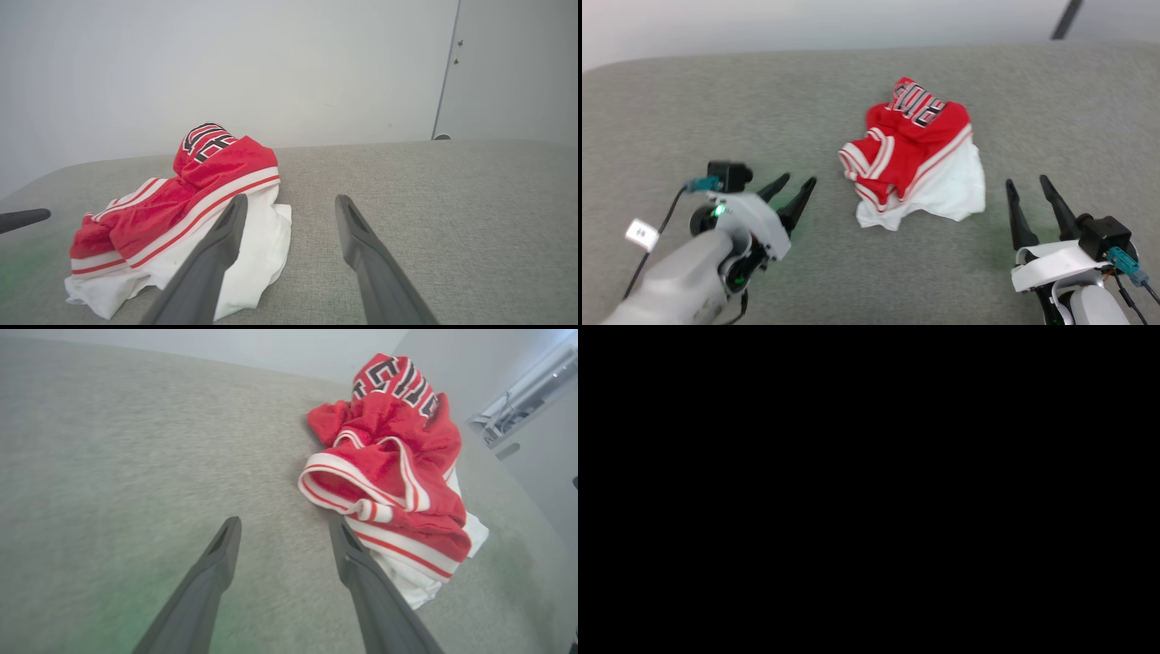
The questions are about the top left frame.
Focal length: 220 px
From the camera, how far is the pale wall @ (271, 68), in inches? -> 19.8 inches
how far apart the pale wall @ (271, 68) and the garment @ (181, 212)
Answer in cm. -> 39.9 centimeters
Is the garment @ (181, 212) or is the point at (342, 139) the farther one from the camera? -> the point at (342, 139)
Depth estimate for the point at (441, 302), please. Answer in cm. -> 15.1 centimeters
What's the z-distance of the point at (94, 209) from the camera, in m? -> 0.313 meters
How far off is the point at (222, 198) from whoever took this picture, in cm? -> 20.6 centimeters
